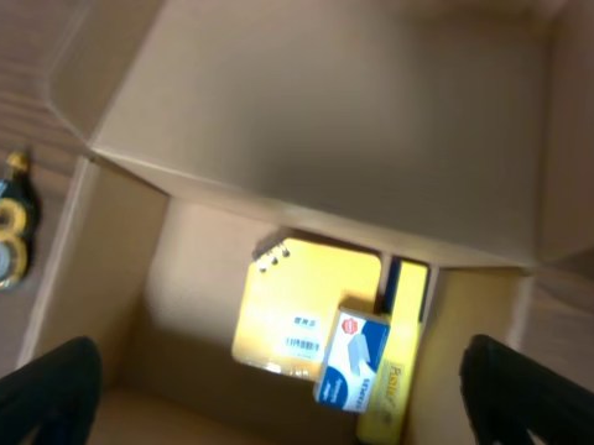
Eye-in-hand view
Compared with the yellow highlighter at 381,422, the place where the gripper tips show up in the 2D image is higher.
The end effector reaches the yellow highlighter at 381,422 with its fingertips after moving 6 centimetres to the right, 13 centimetres down and 9 centimetres forward.
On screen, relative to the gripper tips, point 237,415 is lower.
